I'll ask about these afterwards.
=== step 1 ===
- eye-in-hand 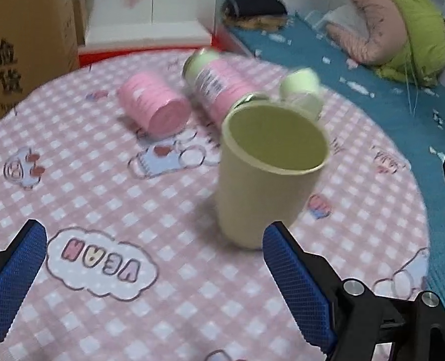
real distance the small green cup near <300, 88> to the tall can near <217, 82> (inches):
4.6
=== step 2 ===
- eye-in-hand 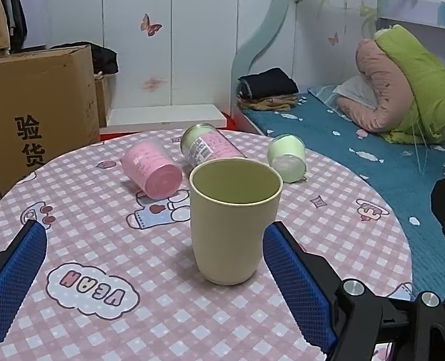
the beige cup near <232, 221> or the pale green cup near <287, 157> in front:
beige cup
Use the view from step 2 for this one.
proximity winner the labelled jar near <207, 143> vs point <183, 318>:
point <183, 318>
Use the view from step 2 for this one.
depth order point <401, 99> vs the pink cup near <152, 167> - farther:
point <401, 99>
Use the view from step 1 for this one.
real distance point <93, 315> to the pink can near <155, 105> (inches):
8.4
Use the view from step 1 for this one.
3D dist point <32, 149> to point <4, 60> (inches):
32.0
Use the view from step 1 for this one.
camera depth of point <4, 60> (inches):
31.5
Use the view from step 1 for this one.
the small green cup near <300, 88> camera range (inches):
14.9
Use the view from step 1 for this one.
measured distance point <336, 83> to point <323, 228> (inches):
40.5
